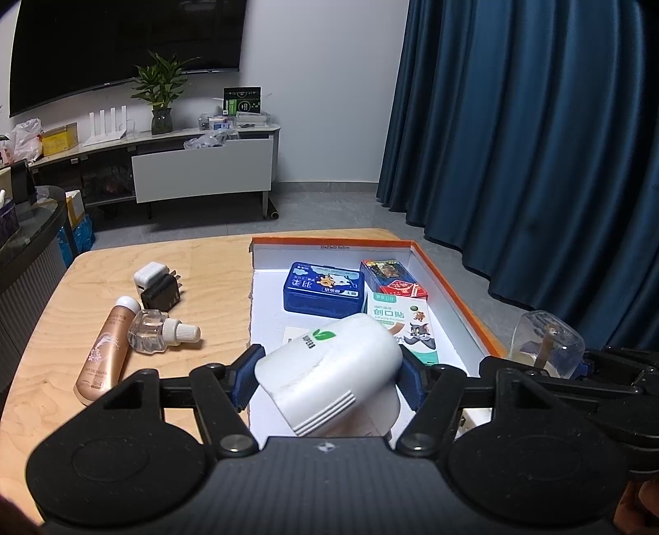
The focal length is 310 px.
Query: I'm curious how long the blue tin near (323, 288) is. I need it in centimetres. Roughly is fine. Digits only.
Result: 9
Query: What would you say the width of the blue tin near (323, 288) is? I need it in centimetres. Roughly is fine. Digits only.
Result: 6
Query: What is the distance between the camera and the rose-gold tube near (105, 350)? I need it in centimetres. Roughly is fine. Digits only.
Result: 23
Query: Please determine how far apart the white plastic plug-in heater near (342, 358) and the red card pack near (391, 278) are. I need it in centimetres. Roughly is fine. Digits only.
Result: 29
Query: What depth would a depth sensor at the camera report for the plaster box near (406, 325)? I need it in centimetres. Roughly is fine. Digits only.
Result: 30
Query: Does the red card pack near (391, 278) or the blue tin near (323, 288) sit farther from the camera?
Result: red card pack
